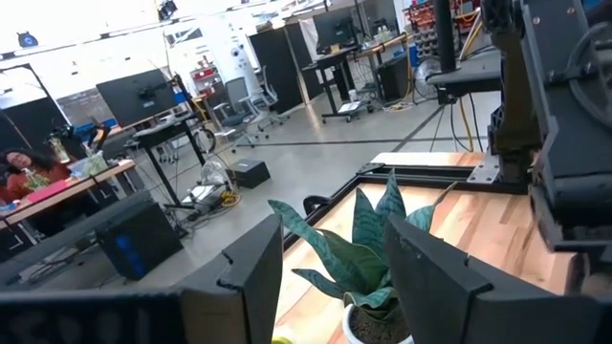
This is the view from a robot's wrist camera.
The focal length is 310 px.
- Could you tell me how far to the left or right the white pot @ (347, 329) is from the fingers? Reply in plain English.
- The sideways correction needed to align the end effector with the white pot @ (347, 329) is 3.4 cm right.
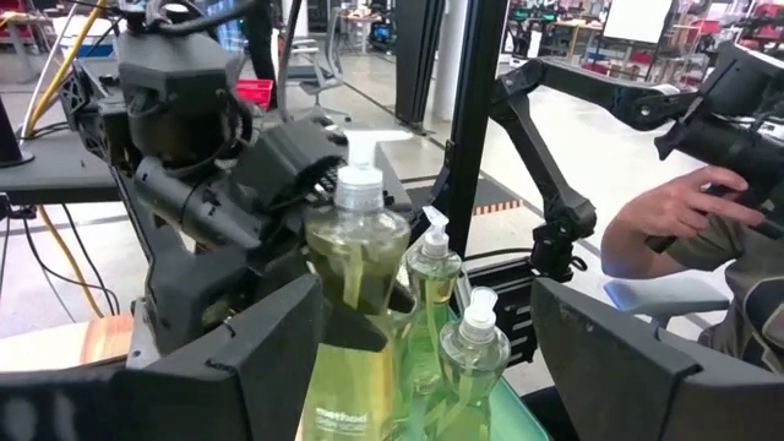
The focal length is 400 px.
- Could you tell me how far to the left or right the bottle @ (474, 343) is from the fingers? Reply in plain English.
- The sideways correction needed to align the end effector with the bottle @ (474, 343) is 5.5 cm right.
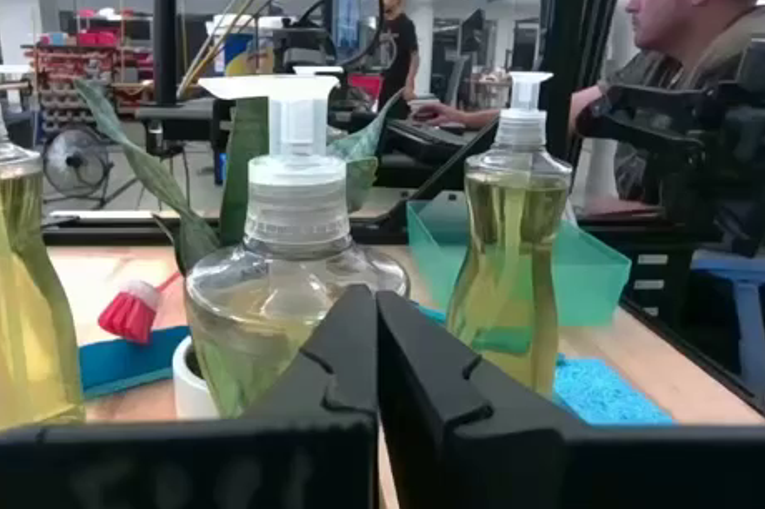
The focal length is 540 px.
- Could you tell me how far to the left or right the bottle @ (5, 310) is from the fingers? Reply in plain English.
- The sideways correction needed to align the end effector with the bottle @ (5, 310) is 20.3 cm left.
